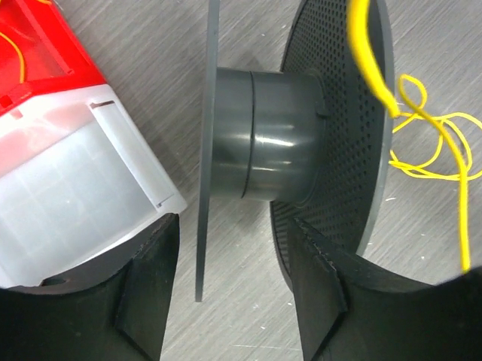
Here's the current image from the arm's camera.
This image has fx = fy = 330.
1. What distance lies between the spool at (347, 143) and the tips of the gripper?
62 millimetres.
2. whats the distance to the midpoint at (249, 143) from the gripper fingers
42 millimetres.
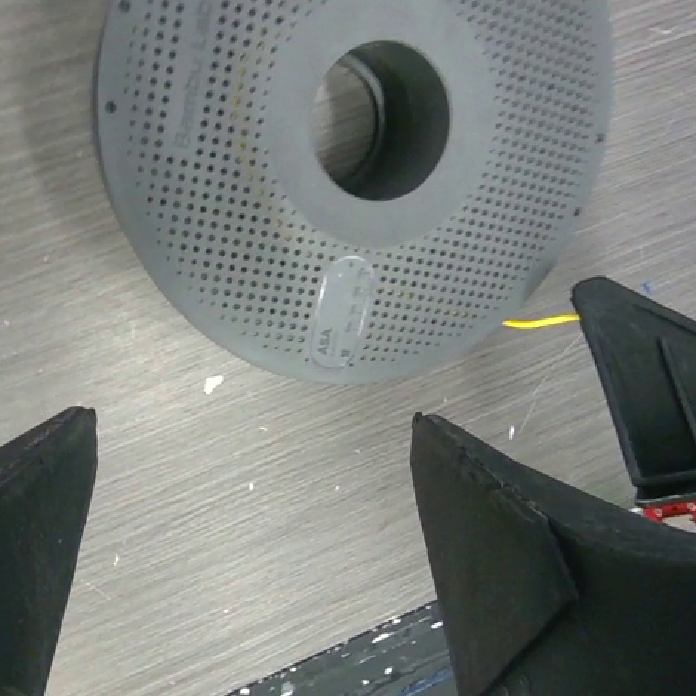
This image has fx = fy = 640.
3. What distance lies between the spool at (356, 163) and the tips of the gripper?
187 millimetres.
